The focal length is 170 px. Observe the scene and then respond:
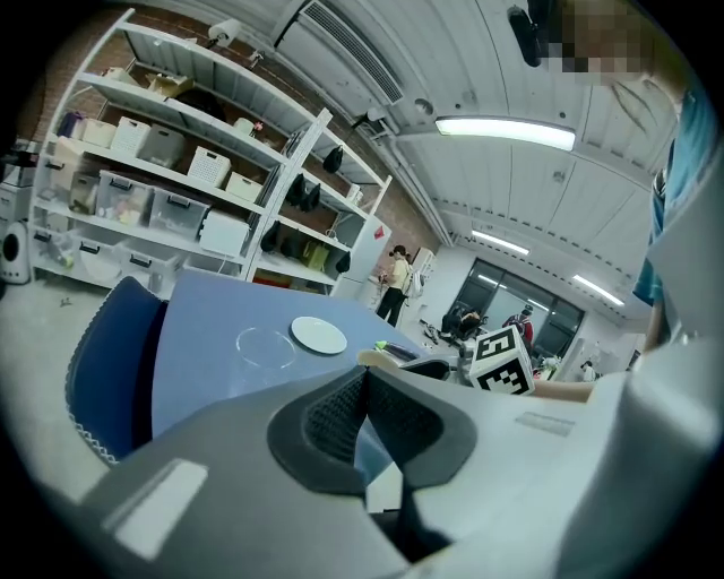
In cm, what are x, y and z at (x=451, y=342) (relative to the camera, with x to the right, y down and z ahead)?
(211.7, 136.8, 378.0)

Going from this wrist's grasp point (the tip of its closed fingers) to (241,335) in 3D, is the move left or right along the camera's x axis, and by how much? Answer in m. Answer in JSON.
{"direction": "left", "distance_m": 0.252}

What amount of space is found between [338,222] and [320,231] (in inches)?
10.51

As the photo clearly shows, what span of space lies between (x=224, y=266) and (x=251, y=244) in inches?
11.95

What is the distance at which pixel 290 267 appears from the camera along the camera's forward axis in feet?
5.127

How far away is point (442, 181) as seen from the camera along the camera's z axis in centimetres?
261.0

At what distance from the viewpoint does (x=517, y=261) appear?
12.191 feet

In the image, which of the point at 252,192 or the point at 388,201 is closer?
the point at 252,192

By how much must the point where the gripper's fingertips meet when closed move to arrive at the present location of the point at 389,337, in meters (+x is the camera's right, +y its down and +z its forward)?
(0.090, 0.150, 0.542)

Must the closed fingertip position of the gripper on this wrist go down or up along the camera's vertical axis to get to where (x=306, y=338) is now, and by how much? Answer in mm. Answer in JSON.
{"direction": "down", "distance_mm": 75}

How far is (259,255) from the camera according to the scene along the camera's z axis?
1.232 m

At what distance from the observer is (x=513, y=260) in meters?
3.794

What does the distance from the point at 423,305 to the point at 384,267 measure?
2.017 m

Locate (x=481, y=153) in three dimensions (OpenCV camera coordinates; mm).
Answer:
(1452, -1663, 1555)

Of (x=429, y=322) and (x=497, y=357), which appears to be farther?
(x=429, y=322)

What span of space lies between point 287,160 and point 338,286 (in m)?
1.447

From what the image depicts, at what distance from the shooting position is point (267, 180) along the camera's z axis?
1.380 meters

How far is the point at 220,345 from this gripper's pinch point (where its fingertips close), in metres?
0.291

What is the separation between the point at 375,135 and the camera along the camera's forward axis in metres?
1.734

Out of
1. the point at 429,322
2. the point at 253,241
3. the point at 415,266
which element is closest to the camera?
the point at 253,241

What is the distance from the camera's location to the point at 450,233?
4549 mm

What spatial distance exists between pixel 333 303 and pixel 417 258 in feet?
12.454

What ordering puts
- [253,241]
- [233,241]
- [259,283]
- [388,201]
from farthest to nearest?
[388,201]
[259,283]
[253,241]
[233,241]

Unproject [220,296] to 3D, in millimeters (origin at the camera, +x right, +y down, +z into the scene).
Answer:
(-358, 27, 347)

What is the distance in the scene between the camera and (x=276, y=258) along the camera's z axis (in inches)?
62.78

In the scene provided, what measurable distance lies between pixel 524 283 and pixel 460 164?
12.364 ft

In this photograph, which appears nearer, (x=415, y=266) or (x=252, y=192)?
(x=252, y=192)
